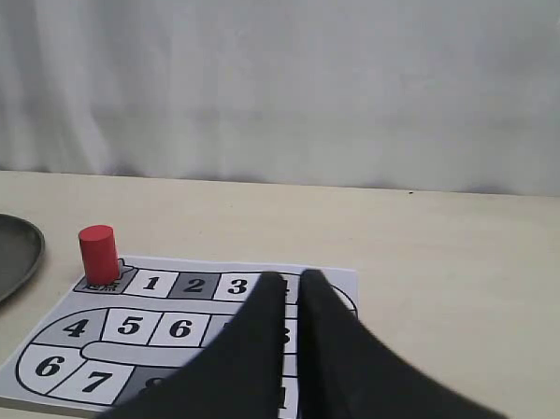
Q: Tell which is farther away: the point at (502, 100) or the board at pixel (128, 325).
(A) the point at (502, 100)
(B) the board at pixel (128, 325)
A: A
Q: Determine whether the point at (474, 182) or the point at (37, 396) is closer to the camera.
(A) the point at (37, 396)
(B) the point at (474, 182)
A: A
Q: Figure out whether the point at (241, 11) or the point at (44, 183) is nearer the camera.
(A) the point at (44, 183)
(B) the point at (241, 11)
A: B
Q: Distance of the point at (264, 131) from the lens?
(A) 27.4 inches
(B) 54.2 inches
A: A
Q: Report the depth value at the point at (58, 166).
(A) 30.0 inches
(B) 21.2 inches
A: A
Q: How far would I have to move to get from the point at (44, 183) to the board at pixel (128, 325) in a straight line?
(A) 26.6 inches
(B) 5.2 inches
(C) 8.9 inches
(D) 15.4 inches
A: D
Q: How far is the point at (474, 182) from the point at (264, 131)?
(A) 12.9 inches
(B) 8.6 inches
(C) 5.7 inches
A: A
